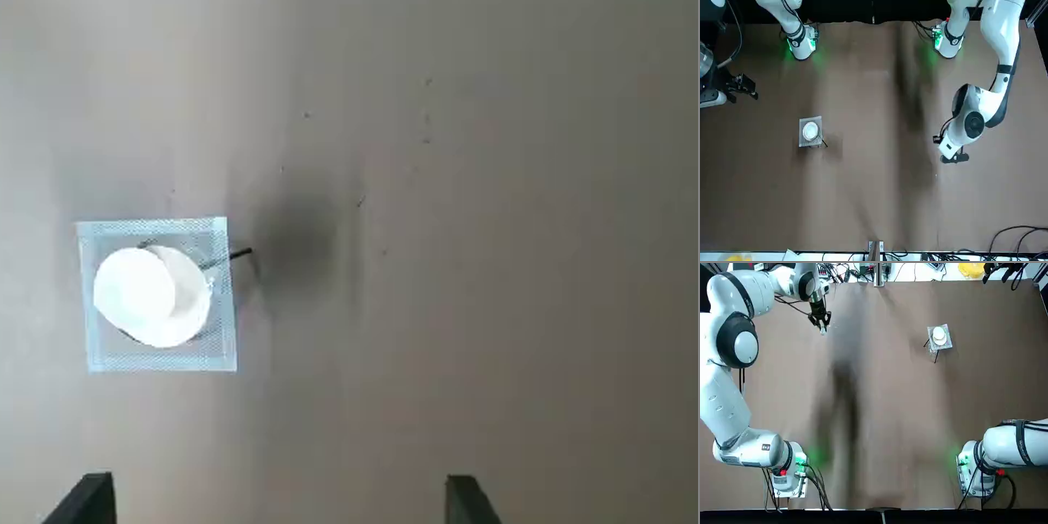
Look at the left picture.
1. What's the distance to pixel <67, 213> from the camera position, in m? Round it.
Somewhere near 0.57 m.
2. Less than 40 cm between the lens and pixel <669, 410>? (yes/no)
no
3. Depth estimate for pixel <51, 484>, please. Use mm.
About 600 mm.
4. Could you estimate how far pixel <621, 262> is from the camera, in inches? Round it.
Around 22 in.
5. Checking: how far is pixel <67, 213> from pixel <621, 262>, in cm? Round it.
Around 57 cm.
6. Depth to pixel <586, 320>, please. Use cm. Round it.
It's roughly 57 cm from the lens.
